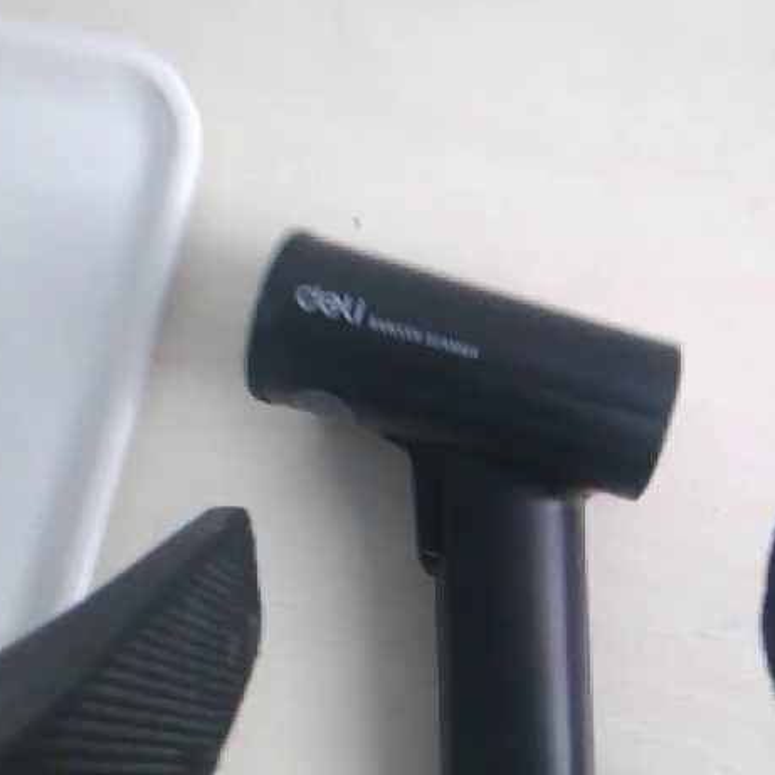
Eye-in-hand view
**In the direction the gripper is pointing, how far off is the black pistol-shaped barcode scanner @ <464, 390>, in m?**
~0.063 metres

